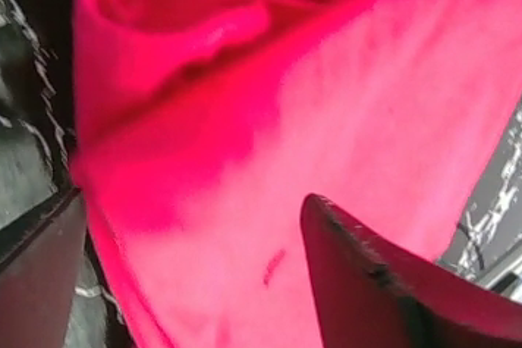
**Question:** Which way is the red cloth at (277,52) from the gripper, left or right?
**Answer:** Right

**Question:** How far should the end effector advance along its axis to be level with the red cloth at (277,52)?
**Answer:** Approx. 4.2 centimeters

